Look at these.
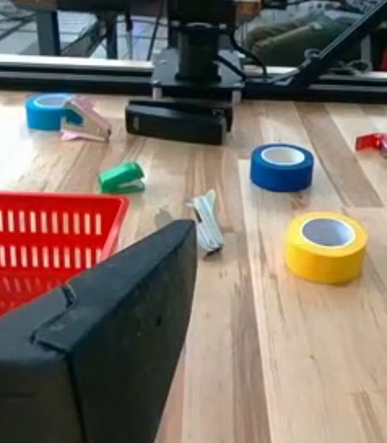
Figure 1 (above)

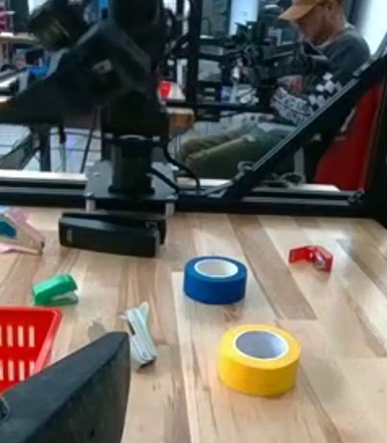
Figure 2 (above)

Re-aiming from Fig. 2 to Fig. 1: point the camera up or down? down
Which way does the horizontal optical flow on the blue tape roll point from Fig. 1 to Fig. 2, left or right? left
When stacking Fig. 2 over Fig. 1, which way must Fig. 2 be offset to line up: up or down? up
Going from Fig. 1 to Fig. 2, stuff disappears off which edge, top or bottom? bottom
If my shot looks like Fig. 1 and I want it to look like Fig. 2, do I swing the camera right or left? right
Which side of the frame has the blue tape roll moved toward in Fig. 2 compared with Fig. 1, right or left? left
